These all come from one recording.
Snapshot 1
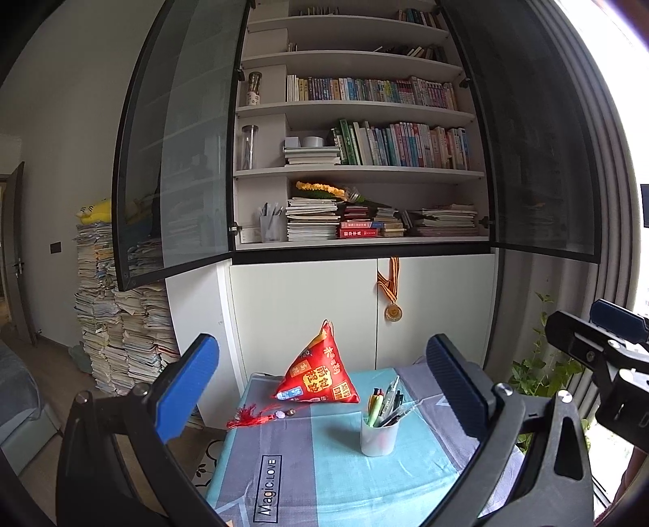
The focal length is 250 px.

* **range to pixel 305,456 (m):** 0.370
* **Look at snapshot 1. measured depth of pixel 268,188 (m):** 0.880
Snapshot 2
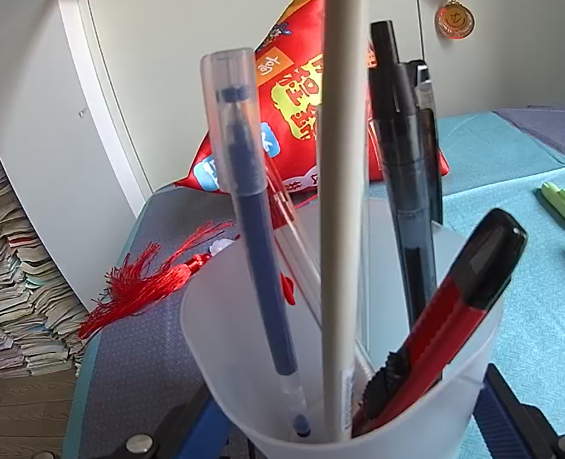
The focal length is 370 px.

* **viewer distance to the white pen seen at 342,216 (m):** 0.055
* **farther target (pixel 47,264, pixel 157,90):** pixel 47,264
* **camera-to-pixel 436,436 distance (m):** 0.074
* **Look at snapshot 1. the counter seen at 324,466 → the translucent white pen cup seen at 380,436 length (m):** 0.121
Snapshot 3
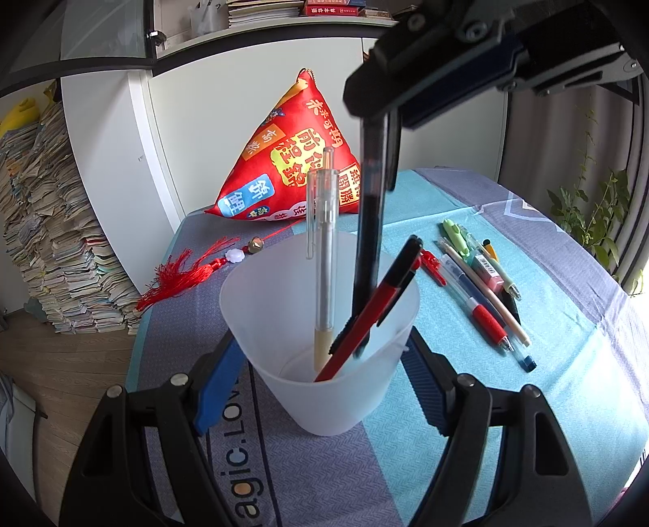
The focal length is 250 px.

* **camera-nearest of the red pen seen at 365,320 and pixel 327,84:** red pen seen at 365,320
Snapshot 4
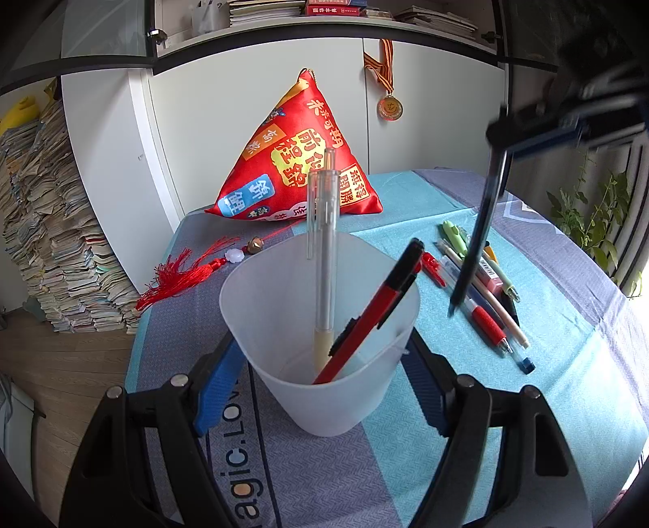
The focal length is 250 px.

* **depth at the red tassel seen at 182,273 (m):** 0.241
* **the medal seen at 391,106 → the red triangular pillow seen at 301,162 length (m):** 0.439
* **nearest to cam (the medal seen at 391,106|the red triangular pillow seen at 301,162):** red triangular pillow
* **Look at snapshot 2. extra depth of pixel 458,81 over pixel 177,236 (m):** 0.253
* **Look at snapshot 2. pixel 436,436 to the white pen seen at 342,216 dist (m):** 0.061
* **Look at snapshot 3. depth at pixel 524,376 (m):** 0.126
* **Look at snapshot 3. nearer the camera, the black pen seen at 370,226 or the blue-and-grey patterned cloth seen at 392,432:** black pen
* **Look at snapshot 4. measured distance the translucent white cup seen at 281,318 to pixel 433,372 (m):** 0.084
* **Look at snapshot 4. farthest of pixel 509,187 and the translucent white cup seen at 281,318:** pixel 509,187
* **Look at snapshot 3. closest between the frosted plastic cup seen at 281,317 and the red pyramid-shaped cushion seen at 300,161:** frosted plastic cup
